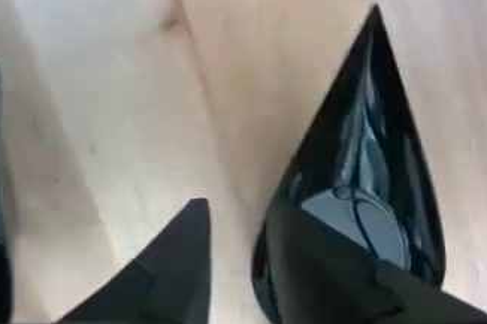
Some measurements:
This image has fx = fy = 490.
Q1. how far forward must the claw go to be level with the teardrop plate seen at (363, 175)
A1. 2.1 cm

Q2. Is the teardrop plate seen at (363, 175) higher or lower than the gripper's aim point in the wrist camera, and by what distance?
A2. up: 0.3 cm

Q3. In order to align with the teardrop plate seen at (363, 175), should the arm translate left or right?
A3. right

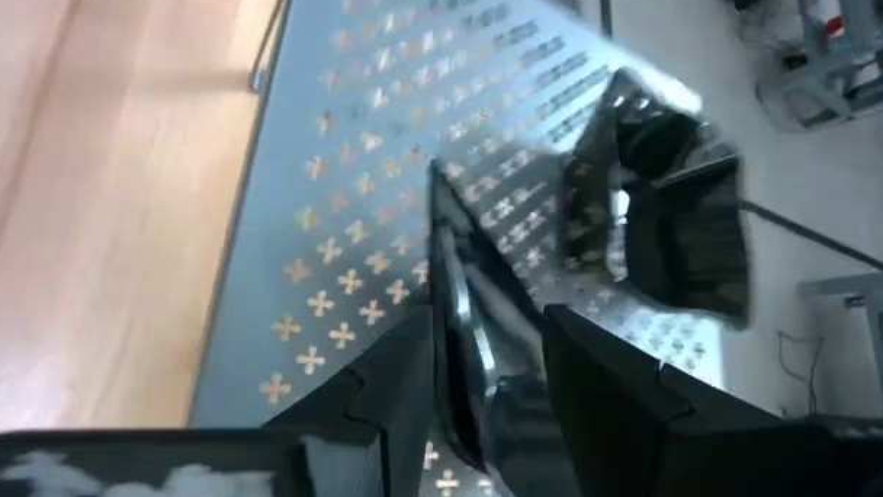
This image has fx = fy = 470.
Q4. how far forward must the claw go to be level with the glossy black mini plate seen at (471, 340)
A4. 1.1 cm

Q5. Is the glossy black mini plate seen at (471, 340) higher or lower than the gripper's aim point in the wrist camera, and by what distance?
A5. down: 0.8 cm

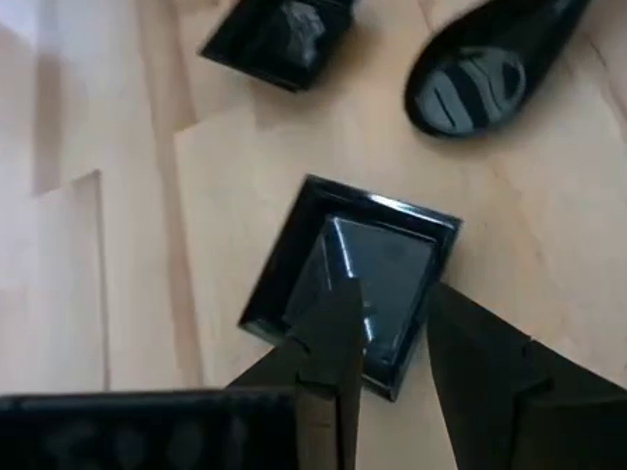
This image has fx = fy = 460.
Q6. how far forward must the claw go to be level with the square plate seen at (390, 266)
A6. 5.4 cm

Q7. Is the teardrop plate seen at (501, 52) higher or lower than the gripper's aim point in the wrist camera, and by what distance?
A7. up: 5.7 cm

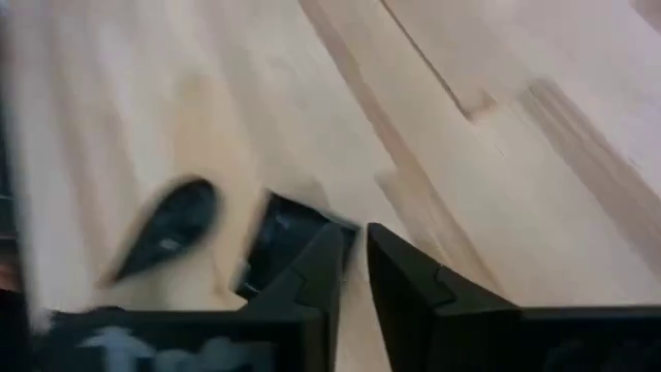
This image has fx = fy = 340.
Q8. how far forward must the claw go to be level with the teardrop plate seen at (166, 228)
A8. 10.8 cm

